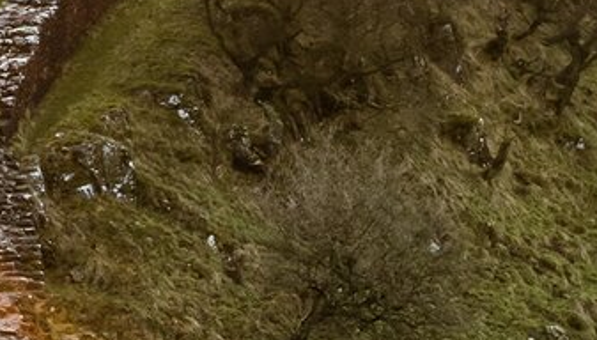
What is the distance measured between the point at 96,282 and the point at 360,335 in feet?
23.4

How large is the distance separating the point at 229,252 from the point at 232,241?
0.46 m

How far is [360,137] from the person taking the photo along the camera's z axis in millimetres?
34786

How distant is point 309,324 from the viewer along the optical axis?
23731 mm

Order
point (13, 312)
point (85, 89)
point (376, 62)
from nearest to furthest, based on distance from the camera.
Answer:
point (13, 312)
point (85, 89)
point (376, 62)

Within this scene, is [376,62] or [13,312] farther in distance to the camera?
[376,62]

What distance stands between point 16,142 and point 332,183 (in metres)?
7.69

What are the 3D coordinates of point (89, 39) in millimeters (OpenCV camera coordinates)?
(-6610, -4113, 32592)

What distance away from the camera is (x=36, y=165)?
2382 cm

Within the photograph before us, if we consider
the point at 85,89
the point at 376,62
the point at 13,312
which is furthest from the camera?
the point at 376,62

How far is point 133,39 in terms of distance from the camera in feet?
109

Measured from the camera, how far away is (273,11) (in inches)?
1428

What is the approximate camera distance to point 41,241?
2223cm

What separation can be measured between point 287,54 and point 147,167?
29.2ft

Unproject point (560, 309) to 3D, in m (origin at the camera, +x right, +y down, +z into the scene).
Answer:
(7.77, 4.12, 32.05)

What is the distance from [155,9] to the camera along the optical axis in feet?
117

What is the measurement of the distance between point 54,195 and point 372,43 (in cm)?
1609

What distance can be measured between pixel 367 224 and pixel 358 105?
498 inches

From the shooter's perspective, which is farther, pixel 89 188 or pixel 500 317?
pixel 500 317

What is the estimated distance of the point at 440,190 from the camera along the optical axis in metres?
34.5

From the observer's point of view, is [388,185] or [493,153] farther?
[493,153]

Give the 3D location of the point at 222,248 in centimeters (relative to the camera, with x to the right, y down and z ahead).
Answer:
(-193, 199, 2654)

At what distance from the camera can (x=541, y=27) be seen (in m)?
49.7
